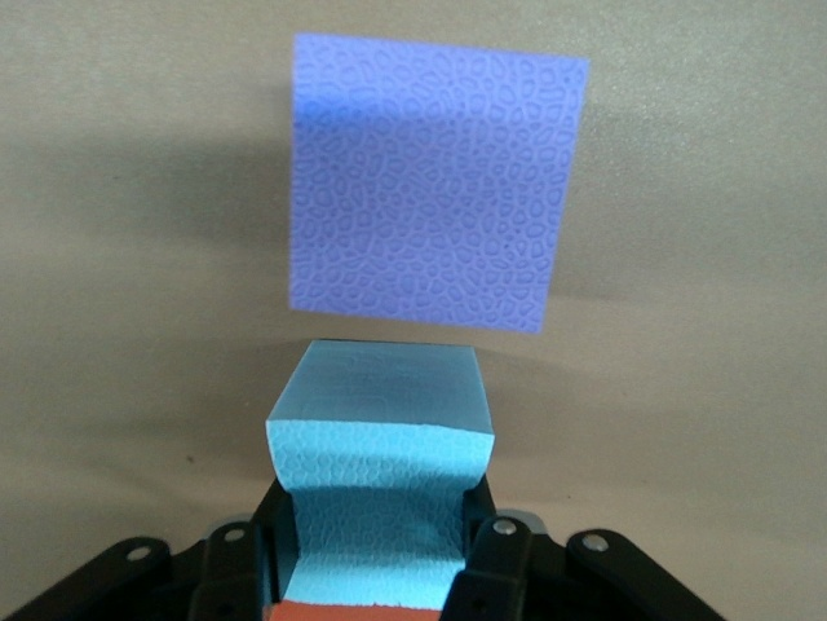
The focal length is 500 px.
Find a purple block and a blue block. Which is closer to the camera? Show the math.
Purple block: at (432, 201), depth ≈ 16.9 cm
Blue block: at (379, 492), depth ≈ 13.9 cm
Depths: 13.9 < 16.9
Answer: blue block
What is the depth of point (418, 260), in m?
0.176
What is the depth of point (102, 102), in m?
0.165
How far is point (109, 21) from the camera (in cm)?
15.7
